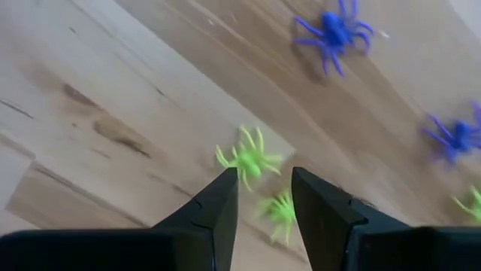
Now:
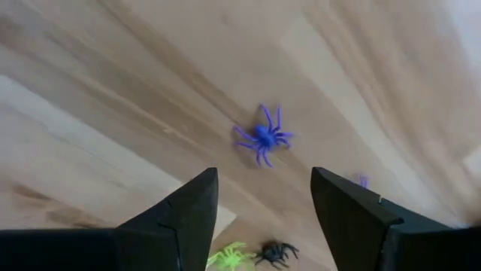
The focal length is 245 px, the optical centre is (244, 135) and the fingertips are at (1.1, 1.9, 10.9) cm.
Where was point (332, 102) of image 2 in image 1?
out of view
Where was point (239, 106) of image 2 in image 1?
out of view
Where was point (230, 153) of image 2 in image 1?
[288, 56]
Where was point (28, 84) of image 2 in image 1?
out of view
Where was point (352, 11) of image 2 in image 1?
out of view
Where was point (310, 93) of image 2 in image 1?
out of view
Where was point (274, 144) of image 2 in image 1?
[347, 42]
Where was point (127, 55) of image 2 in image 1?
out of view
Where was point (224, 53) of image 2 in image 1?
out of view
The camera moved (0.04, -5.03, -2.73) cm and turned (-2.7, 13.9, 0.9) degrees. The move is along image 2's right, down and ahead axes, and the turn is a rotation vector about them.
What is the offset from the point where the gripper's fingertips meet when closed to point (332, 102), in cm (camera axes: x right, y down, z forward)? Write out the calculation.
Match in image 1: out of view, so can't triangulate
Depth by eye ≈ 13.8 cm
Right of the camera = (x − centre x) × depth / focal length = (332 − 244) × 13.8 / 245 = 5.0 cm
Down from the camera = (y − centre y) × depth / focal length = (102 − 135) × 13.8 / 245 = -1.9 cm
Offset = (right, down, depth) − fingertips = (5.0, -1.9, 13.8) − (1.1, 1.9, 10.9) = (3.9, -3.8, 2.9) cm
Is that point where the fingertips would close? no
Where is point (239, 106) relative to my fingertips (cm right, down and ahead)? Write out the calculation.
Match in image 1: out of view, so can't triangulate
Depth by eye ≈ 12.6 cm
Right of the camera = (x − centre x) × depth / focal length = (239 − 244) × 12.6 / 245 = -0.3 cm
Down from the camera = (y − centre y) × depth / focal length = (106 − 135) × 12.6 / 245 = -1.5 cm
Offset = (right, down, depth) − fingertips = (-0.3, -1.5, 12.6) − (1.1, 1.9, 10.9) = (-1.4, -3.4, 1.7) cm
Is that point where the fingertips would close? no
